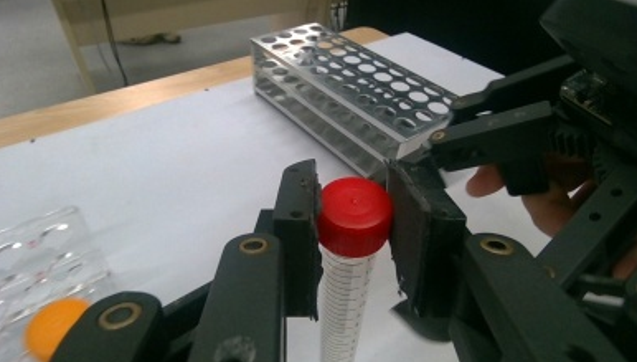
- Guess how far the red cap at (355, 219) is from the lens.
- 9.8 cm
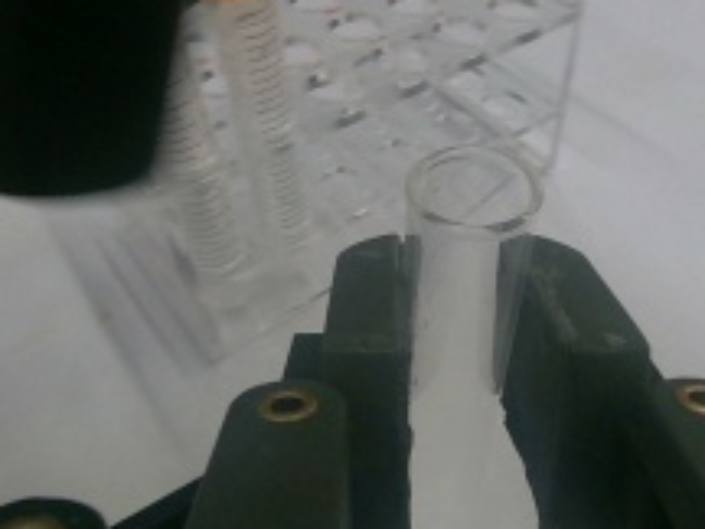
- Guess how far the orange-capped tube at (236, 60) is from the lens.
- 18.2 cm
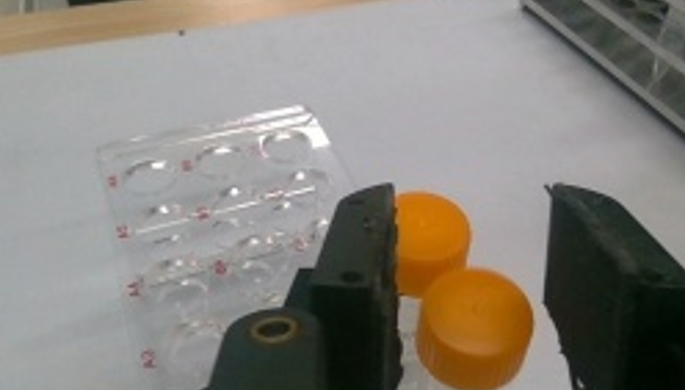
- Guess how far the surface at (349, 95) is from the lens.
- 37.3 cm
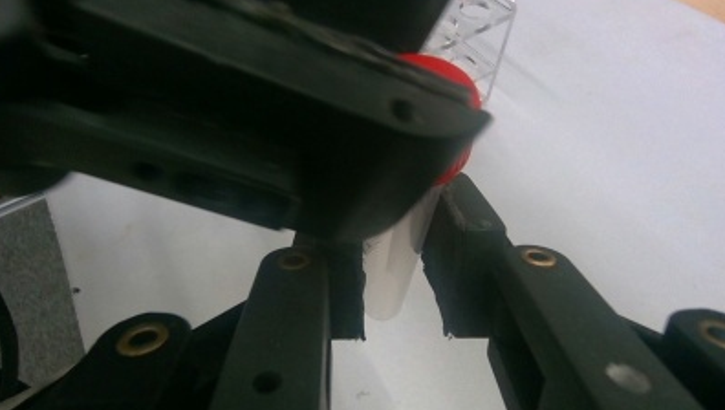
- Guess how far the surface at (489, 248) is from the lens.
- 8.9 cm
